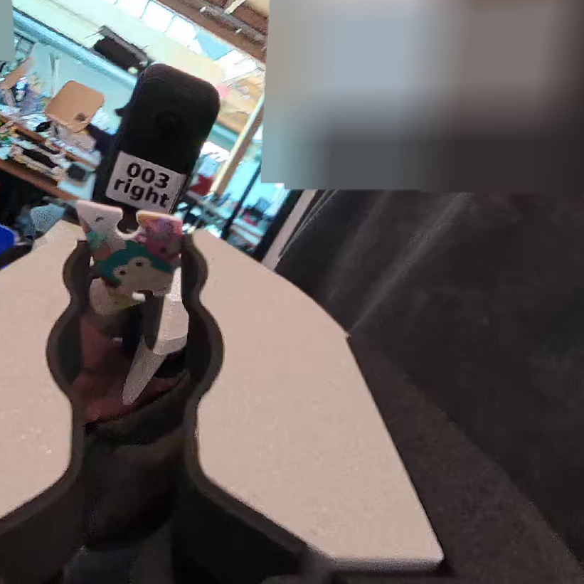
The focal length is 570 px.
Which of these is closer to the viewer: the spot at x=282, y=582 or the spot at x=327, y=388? spot at x=282, y=582
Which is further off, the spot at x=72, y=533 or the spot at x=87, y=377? spot at x=87, y=377
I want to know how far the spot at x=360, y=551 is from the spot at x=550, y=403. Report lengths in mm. 211
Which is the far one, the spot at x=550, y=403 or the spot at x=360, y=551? spot at x=550, y=403
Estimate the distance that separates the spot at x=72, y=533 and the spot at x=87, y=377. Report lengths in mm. 215
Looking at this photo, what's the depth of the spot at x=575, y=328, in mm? 266
